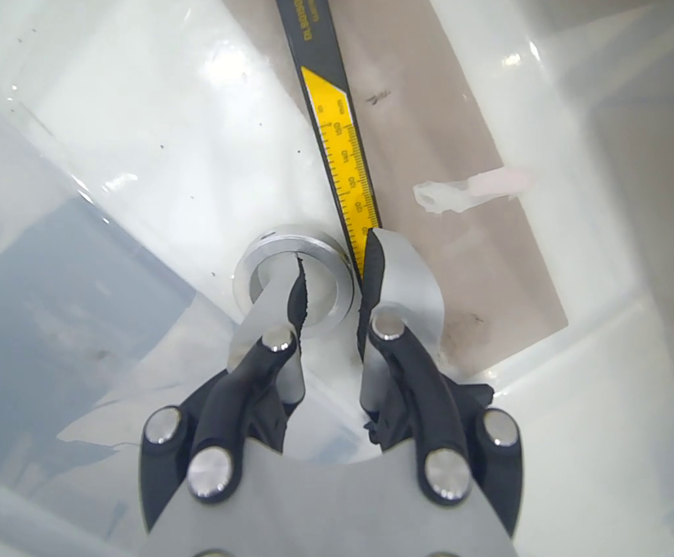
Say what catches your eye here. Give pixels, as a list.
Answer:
- silver metal ring (284,240)
- clear plastic bin (115,125)

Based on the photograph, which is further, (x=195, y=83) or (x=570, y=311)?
(x=570, y=311)

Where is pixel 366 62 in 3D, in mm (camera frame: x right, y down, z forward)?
(11, -76, 105)

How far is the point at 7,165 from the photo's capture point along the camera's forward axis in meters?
0.111

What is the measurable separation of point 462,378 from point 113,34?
217mm

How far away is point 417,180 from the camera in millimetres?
125

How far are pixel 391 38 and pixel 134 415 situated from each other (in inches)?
8.91

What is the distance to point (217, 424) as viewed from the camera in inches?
2.62

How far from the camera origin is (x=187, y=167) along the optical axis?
119 mm

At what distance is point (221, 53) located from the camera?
0.102 meters

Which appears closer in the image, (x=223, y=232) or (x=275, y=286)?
(x=275, y=286)

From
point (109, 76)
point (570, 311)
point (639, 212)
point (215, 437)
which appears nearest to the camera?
point (215, 437)

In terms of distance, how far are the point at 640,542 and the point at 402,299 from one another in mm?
457

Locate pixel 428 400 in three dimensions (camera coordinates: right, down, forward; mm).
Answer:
(21, 27, 71)

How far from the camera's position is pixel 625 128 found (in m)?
0.118

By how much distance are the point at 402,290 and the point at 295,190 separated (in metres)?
0.060

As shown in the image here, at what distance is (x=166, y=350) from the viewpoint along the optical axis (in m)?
0.159

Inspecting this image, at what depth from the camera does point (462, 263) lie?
143 mm
